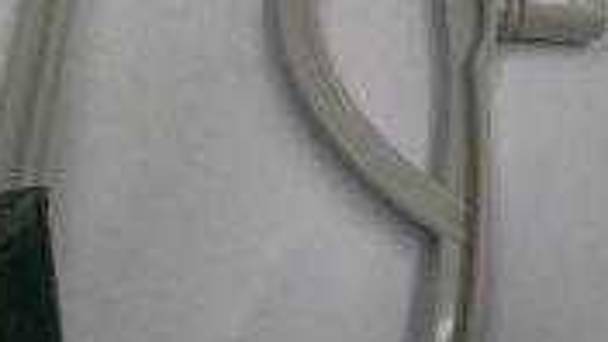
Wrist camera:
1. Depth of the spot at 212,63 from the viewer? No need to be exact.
It's roughly 18 centimeters from the lens.
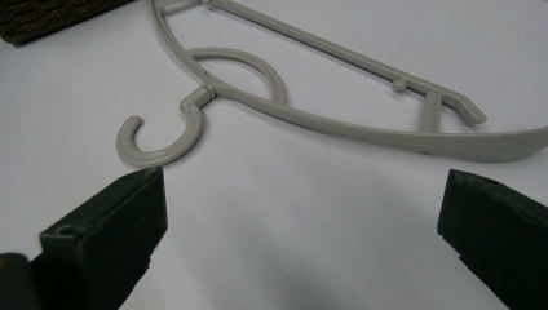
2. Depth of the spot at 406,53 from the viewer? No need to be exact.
It's roughly 25 centimeters from the lens.
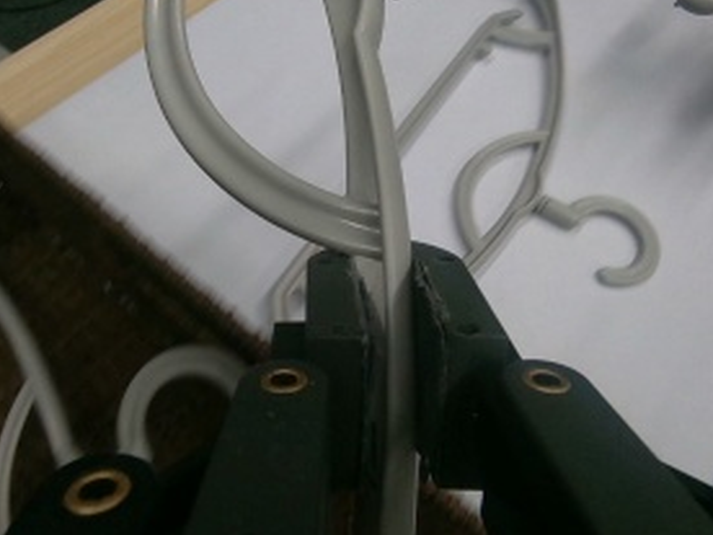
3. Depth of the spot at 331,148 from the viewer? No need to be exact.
It's roughly 40 centimeters from the lens.
